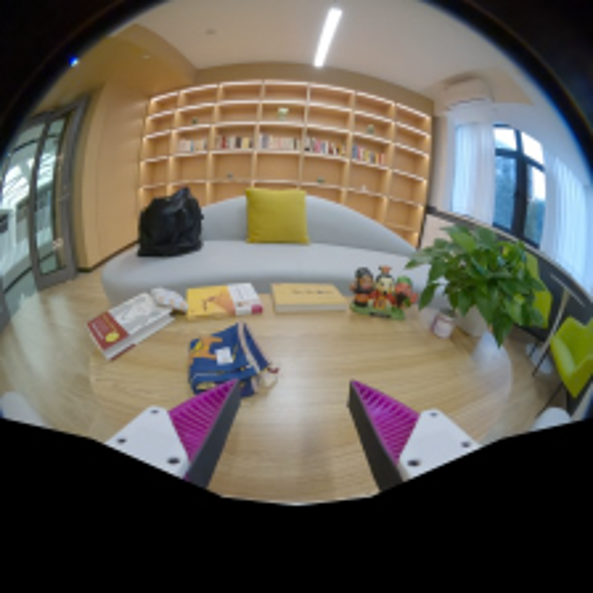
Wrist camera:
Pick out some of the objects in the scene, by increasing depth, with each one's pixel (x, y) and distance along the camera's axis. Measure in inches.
blue fabric pouch: [226, 356], 15.3 in
red and white book: [128, 324], 16.8 in
small white jar: [443, 324], 22.0 in
colorful cartoon figurine: [403, 287], 24.7 in
colorful cartoon figurine: [361, 287], 25.0 in
tan book: [289, 297], 25.5 in
colorful cartoon figurine: [382, 297], 25.7 in
black backpack: [170, 226], 38.8 in
yellow pillow: [271, 215], 54.9 in
light gray sofa: [340, 242], 62.5 in
wooden bookshelf: [369, 154], 100.1 in

